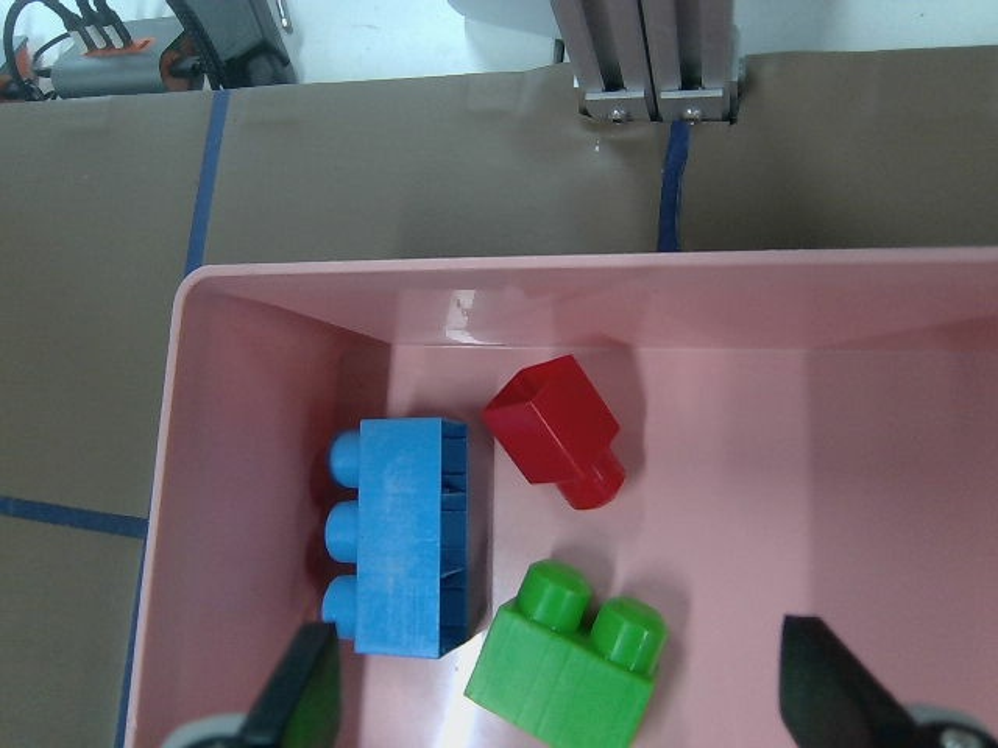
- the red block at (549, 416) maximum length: 2.5 inches
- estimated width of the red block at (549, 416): 1.7 inches
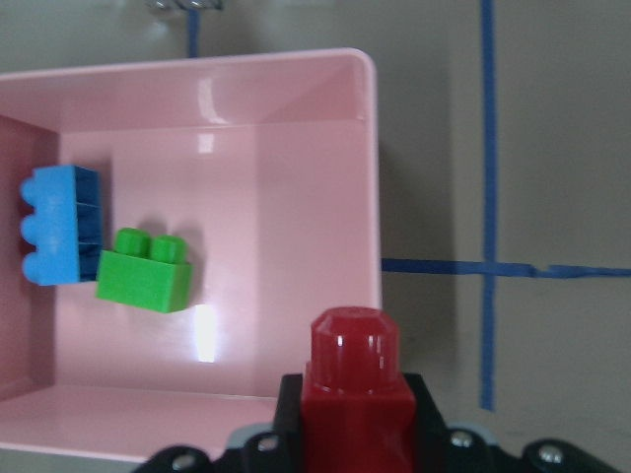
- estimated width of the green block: 2.7 inches
